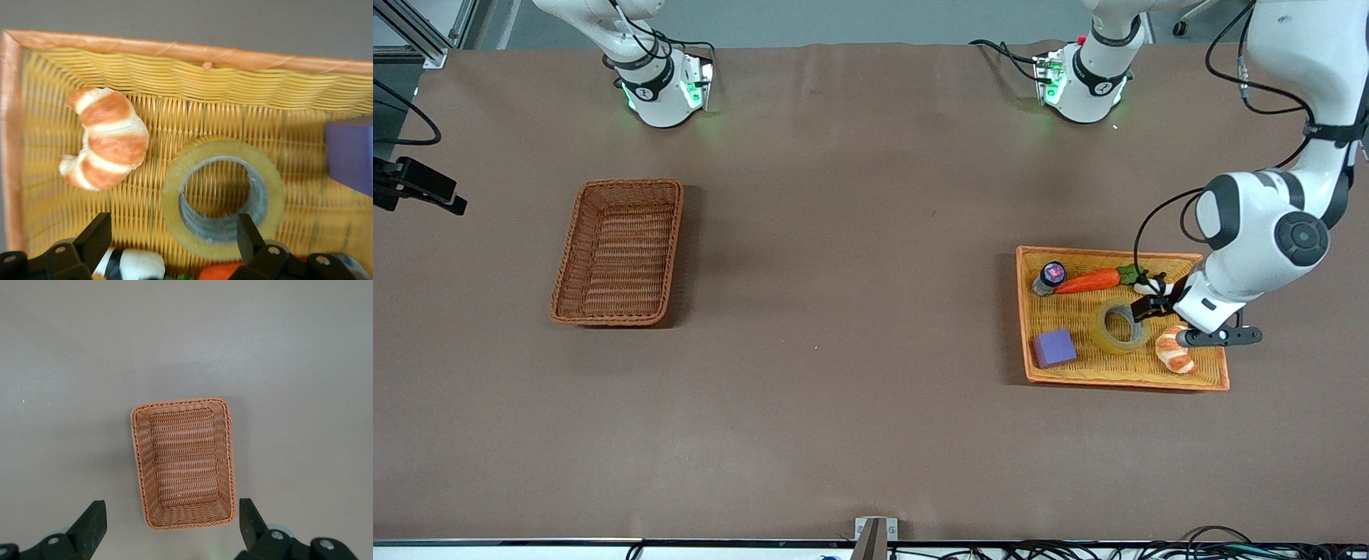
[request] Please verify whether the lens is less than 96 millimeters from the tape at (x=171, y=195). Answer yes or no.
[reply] no
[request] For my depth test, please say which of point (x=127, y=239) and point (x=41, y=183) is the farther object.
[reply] point (x=127, y=239)
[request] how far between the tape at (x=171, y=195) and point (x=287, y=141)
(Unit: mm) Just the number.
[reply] 137
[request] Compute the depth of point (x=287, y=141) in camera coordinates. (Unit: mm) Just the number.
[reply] 243
